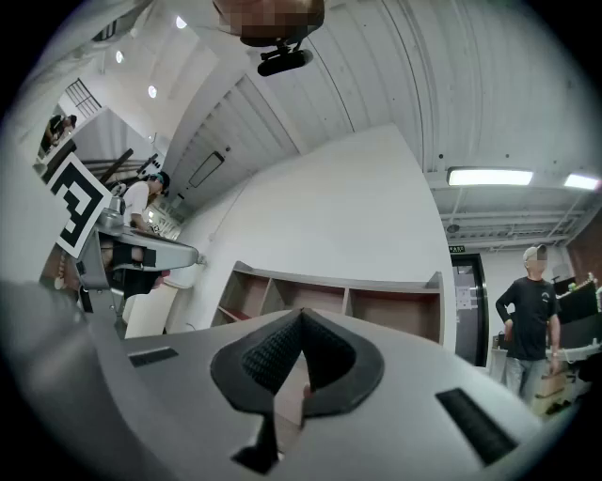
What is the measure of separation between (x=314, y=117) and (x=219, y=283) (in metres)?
1.859

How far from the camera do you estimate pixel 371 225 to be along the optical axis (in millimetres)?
619

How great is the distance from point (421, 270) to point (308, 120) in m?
1.727

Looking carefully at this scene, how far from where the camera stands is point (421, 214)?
0.515 meters

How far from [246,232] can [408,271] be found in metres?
1.130

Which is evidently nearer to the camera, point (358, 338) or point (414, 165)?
point (358, 338)

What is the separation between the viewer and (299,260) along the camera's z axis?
2.353ft

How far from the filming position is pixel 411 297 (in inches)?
13.46

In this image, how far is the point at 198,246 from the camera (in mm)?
1659

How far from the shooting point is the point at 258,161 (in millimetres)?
1929

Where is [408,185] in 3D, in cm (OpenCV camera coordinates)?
(56.0, -28.7, 62.3)

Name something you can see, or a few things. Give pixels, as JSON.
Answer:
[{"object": "standing person", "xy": [530, 314]}]

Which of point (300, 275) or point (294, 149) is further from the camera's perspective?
point (294, 149)

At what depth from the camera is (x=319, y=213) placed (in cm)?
83.7

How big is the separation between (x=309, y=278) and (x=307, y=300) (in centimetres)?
9.8

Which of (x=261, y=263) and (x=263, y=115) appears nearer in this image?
(x=261, y=263)

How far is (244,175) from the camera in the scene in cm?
220.9

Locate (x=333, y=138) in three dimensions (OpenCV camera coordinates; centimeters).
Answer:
(35.5, -117.4, 142.5)
